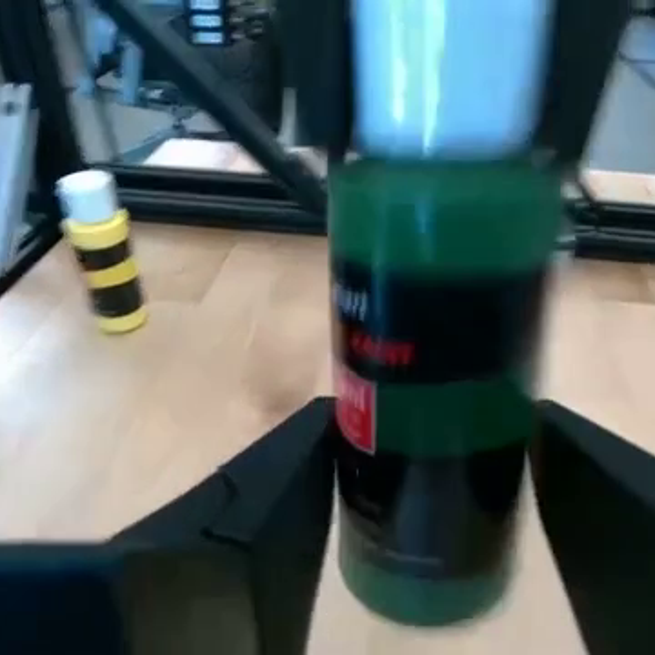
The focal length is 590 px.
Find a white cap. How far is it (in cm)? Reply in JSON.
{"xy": [84, 190], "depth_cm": 33.2}
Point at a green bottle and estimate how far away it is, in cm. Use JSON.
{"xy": [444, 226], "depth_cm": 7.3}
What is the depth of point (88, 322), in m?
0.39
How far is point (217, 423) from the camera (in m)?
0.33
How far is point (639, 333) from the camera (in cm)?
40.8
